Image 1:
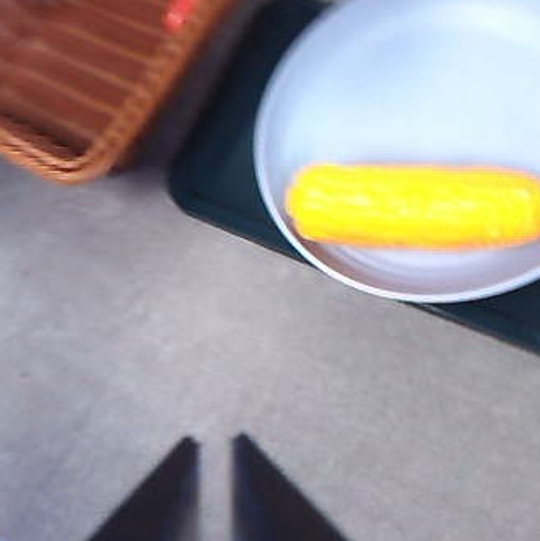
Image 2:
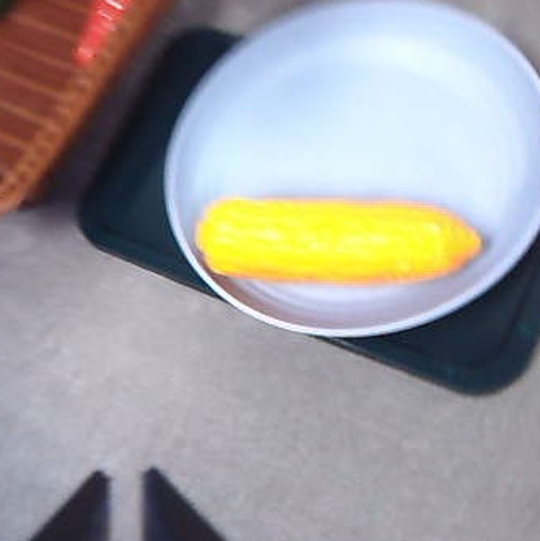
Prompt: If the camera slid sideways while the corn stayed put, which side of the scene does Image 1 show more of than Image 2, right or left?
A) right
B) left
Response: B

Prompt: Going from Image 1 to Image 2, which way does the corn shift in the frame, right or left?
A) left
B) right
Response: A

